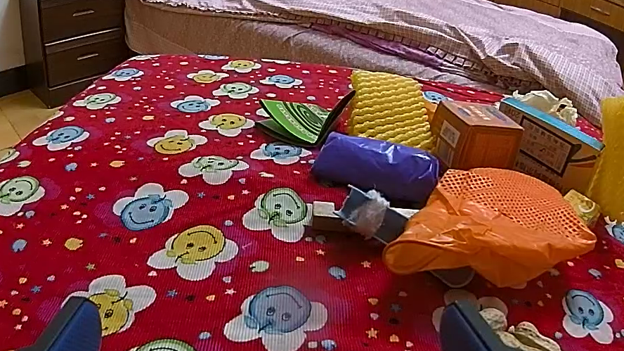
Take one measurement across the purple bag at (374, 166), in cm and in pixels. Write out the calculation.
Actual span ≈ 7.2 cm
Opposite edges: (319, 152), (436, 182)
Apparent span = √((436 - 319)² + (182 - 152)²) = 121 px
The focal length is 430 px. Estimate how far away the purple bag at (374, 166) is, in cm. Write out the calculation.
Distance from the camera = focal length · actual span / apparent span = 430 · 7.2 / 121 = 25.6 cm
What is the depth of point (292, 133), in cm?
30.6
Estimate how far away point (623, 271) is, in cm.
19.9
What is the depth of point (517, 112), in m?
0.281
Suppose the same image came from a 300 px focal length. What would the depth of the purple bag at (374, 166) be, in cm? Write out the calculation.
Distance from the camera = focal length · actual span / apparent span = 300 · 7.2 / 121 = 17.9 cm
